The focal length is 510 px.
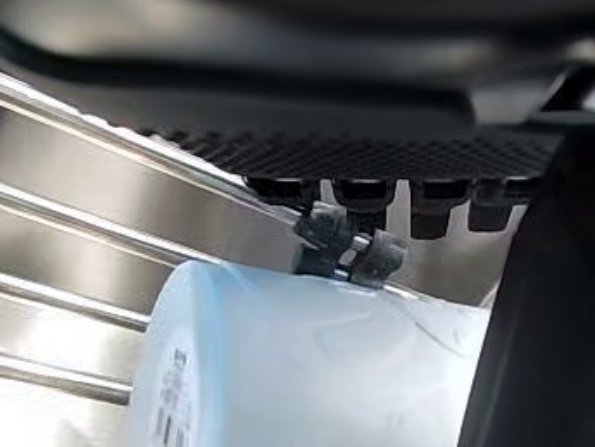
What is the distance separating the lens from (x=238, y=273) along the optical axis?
9.9cm

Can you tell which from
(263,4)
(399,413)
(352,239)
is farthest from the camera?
(352,239)

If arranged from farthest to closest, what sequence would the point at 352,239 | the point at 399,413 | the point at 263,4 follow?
the point at 352,239 → the point at 399,413 → the point at 263,4

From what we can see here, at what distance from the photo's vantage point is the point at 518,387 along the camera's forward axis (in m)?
0.05

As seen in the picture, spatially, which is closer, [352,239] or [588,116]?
[588,116]

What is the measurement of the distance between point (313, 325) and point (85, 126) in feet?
0.78

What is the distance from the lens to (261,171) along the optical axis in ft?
0.28

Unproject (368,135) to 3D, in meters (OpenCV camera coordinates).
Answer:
(0.008, -0.010, 0.063)

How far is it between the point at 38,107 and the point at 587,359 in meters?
0.29

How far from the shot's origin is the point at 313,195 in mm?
121

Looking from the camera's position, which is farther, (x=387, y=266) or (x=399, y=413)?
(x=387, y=266)

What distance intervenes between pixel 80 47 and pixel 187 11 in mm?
12

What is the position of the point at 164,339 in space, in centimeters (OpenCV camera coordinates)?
(-2.8, 2.5, 11.4)

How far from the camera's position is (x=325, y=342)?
0.09 m

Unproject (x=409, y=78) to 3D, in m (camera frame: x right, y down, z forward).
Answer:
(0.011, -0.013, 0.050)

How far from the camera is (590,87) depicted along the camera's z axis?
0.05m

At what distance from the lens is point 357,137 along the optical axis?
6.4 centimetres

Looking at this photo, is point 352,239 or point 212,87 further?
point 352,239

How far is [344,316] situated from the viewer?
3.71 inches

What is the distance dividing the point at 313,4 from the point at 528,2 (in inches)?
0.69

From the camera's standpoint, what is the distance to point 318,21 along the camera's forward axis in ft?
0.16

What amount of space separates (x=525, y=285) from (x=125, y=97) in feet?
0.15

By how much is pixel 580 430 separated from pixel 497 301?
19mm
